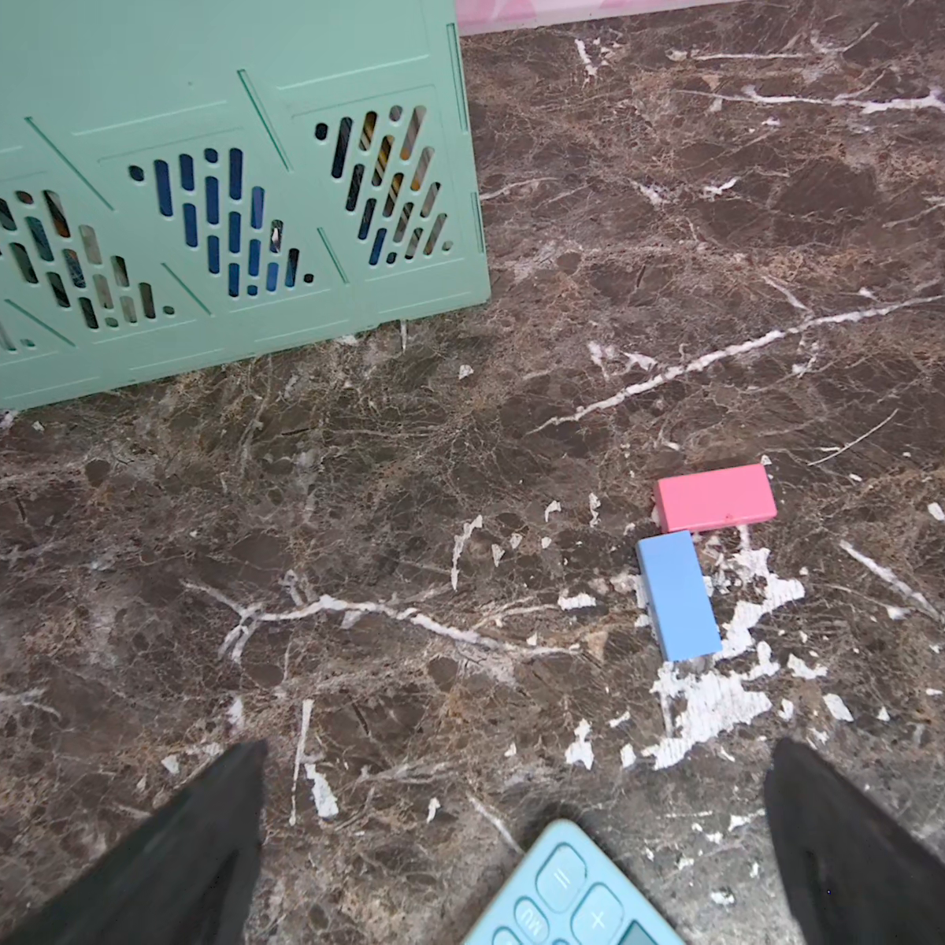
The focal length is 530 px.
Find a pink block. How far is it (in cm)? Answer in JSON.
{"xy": [723, 497], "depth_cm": 29.1}
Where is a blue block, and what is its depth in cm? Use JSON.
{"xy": [681, 612], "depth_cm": 27.4}
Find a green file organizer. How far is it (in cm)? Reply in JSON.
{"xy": [93, 194], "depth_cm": 22.8}
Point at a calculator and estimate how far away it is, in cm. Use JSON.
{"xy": [570, 900], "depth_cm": 24.0}
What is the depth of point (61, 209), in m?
0.240
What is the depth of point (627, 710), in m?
0.276
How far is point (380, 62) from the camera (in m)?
0.204
